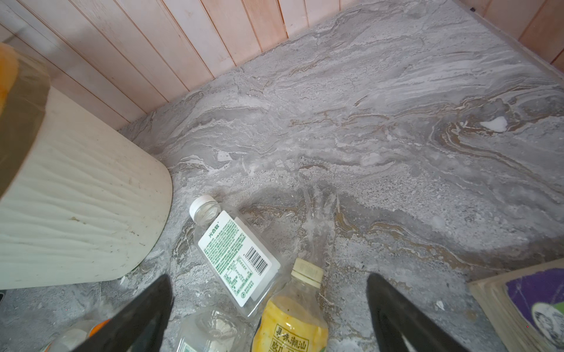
Measured from the camera, the point at <198, 73> is 19.4 in away.
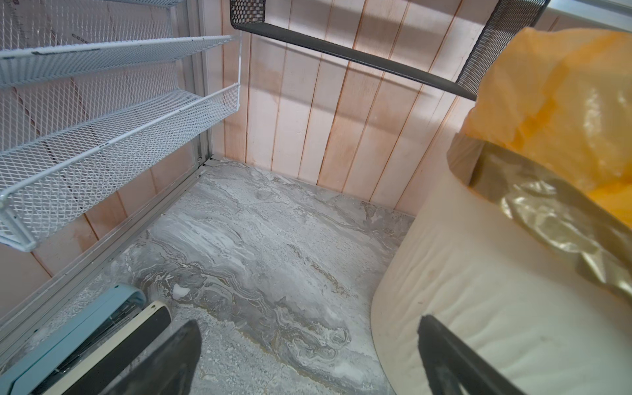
Measured from the camera, the point at <243, 116> is 19.5 in away.
